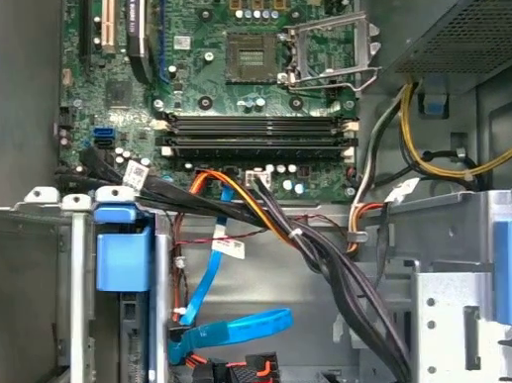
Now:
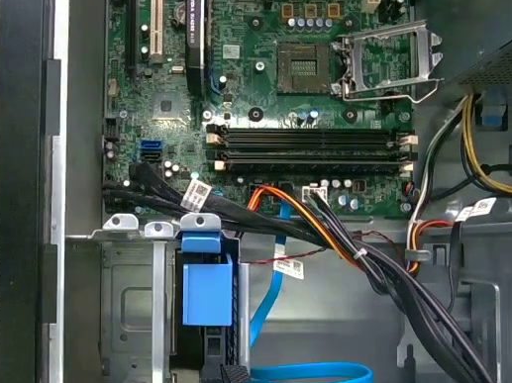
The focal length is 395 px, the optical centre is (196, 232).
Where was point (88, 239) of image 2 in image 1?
[13, 212]
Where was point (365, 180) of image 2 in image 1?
[310, 166]
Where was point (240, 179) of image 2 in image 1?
[188, 165]
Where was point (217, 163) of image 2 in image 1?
[164, 149]
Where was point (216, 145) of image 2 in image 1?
[165, 132]
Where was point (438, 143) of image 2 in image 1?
[380, 130]
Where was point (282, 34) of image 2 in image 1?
[231, 25]
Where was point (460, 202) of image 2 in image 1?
hidden
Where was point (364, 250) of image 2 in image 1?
[300, 230]
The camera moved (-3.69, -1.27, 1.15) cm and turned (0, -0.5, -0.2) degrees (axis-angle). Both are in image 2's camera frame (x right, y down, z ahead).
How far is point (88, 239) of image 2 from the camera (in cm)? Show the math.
Same point in image 1: (13, 212)
Lens distortion: small
With the camera's turn undone = (13, 212) rotated by (0, 0.5, 0.2) degrees = (17, 211)
Disparity in x = 17 - 88 = -71 px
Pixels from centre = 17 - 196 = -179 px
Depth = (focal length × move right - pixels from centre × move ahead) / disparity = (395 × (-3.69) - (-179) × 1.15) / (-71) = (-1457.55 - (-205.85)) / (-71) = -1251.7 / (-71) = 17.6 cm
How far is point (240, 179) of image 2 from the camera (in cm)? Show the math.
Same point in image 1: (188, 165)
Lens distortion: small
With the camera's turn undone = (188, 165) rotated by (0, 0.5, 0.2) degrees = (192, 165)
Disparity in x = 192 - 240 = -48 px
Pixels from centre = 192 - 196 = -4 px
Depth = (focal length × move right - pixels from centre × move ahead) / disparity = (395 × (-3.69) - (-4) × 1.15) / (-48) = (-1457.55 - (-4.6)) / (-48) = -1452.95 / (-48) = 30.3 cm
